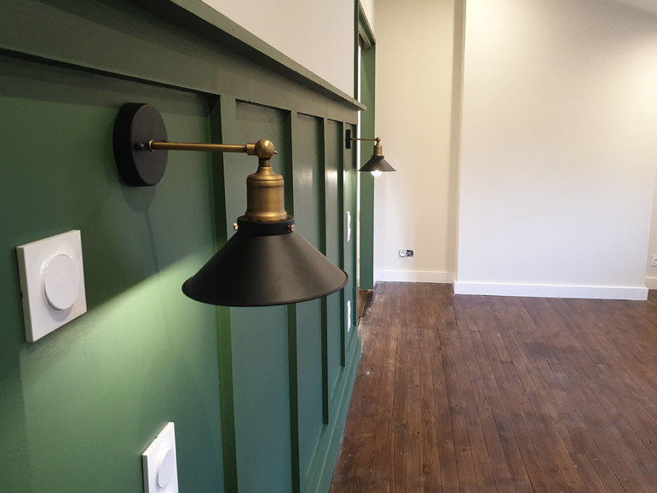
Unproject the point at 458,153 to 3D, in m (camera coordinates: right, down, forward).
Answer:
(1.28, -0.91, 5.13)

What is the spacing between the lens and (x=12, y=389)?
0.52 metres

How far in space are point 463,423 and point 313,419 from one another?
107 cm

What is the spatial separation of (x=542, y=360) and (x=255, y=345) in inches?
110

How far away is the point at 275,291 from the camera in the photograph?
0.58m

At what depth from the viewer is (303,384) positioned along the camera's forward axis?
1.90 m

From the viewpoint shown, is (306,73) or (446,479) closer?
(306,73)

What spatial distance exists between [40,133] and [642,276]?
5334mm

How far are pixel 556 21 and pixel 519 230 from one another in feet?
6.06

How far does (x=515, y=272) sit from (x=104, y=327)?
4.75 m

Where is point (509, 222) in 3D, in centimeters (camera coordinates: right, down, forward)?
(170, -23, 488)

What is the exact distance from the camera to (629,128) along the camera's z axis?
14.9 feet

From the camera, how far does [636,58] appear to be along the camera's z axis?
14.5ft

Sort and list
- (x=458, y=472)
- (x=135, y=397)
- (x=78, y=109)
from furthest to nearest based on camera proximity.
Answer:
(x=458, y=472) → (x=135, y=397) → (x=78, y=109)

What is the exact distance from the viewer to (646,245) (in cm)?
474

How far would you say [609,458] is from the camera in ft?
8.02

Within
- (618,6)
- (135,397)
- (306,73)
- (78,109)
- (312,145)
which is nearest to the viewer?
(78,109)

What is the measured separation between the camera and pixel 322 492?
213 cm

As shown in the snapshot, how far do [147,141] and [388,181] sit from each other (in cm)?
473

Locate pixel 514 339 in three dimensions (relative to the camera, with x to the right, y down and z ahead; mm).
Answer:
(1394, 700, 3907)

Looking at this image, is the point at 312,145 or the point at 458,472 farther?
the point at 458,472

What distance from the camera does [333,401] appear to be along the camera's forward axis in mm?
2543

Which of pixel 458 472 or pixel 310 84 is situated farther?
pixel 458 472
